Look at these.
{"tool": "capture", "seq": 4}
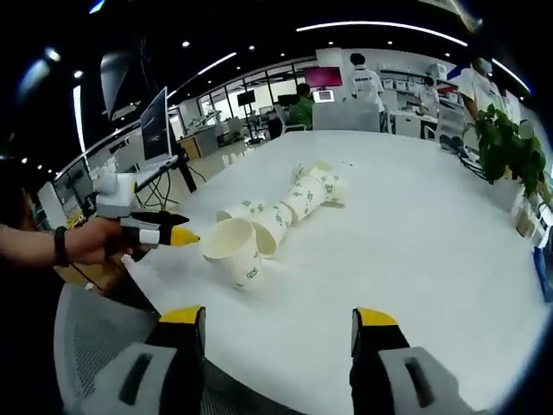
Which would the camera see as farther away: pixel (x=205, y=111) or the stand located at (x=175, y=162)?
pixel (x=205, y=111)
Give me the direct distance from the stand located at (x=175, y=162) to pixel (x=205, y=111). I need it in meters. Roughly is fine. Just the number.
6.1
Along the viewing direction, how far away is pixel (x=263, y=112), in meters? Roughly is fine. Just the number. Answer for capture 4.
4.5
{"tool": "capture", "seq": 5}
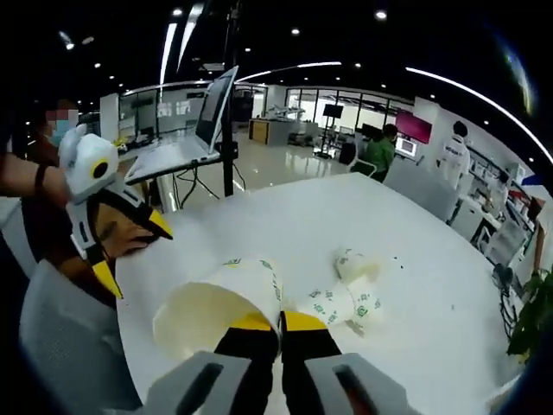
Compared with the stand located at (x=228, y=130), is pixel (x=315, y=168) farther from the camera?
yes
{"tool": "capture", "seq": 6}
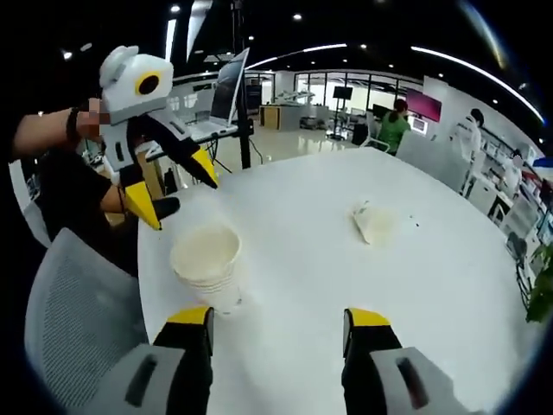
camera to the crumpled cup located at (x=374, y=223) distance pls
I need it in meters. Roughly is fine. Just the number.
0.3
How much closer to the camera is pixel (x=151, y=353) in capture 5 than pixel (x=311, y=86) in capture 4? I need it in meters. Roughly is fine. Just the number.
2.1
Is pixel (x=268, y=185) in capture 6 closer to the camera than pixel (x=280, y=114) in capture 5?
yes
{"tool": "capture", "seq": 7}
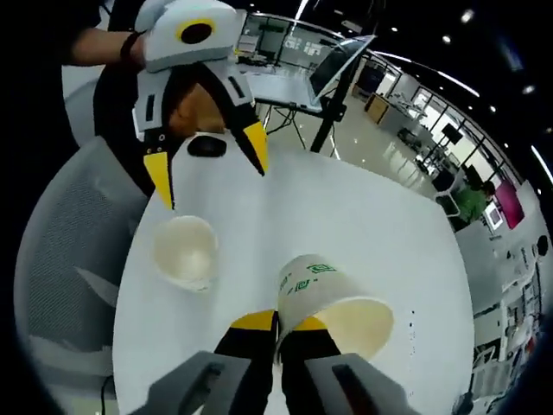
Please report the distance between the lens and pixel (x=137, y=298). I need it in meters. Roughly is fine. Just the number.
0.2
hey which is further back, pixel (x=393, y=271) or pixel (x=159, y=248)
pixel (x=393, y=271)
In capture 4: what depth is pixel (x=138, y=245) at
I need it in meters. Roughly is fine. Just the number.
0.2
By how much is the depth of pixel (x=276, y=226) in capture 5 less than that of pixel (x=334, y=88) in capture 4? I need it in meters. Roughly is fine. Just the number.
2.0
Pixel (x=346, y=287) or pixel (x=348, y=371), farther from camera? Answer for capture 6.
pixel (x=346, y=287)
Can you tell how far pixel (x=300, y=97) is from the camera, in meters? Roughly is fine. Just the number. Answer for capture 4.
2.0
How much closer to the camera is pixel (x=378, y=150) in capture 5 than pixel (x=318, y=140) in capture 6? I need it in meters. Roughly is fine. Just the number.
1.9
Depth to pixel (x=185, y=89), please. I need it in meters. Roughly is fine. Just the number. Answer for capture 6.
3.9
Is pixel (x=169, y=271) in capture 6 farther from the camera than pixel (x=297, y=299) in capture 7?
yes
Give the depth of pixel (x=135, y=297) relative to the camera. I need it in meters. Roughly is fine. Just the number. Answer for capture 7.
0.2
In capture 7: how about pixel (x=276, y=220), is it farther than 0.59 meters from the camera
no
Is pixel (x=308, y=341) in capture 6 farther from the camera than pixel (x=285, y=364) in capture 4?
yes
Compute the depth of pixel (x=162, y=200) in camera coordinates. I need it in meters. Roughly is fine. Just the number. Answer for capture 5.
1.6
